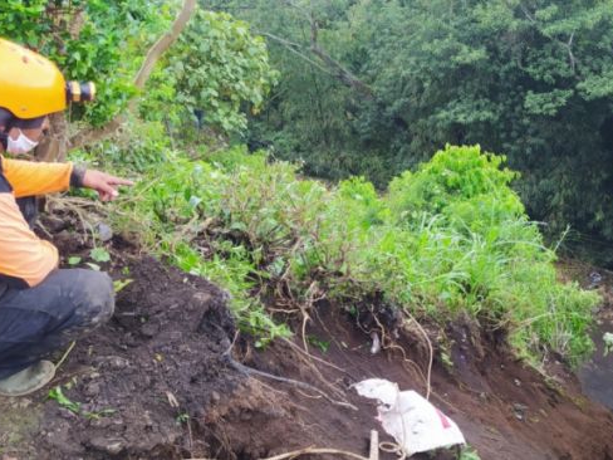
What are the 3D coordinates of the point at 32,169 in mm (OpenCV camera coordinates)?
(-1095, -243, 3055)

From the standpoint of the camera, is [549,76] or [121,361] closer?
[121,361]

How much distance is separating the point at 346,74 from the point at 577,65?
25.9 feet

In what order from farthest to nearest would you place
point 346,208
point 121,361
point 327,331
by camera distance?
point 346,208, point 327,331, point 121,361

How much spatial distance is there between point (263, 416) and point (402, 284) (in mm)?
1860

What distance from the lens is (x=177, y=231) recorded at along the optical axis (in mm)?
4088

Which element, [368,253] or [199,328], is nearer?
[199,328]

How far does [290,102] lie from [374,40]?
3296mm

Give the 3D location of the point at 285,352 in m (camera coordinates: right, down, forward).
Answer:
(-0.10, 0.60, 3.72)

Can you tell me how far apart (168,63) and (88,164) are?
480 centimetres

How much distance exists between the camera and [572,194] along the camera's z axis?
17.4 meters

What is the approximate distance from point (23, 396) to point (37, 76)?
1.15m

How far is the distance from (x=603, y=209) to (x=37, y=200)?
15.9 meters

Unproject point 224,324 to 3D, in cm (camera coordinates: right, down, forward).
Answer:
(-36, 42, 335)

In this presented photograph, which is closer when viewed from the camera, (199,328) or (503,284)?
(199,328)

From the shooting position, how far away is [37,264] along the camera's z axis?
2.60 m

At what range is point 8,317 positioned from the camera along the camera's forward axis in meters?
2.67

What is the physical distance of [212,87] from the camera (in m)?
9.57

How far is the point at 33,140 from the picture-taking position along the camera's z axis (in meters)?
2.71

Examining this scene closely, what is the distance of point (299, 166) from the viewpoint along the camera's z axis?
4.96m

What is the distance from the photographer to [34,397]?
9.15 feet

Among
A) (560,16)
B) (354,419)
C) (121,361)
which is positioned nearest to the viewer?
(121,361)

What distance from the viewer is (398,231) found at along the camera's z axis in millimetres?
6437
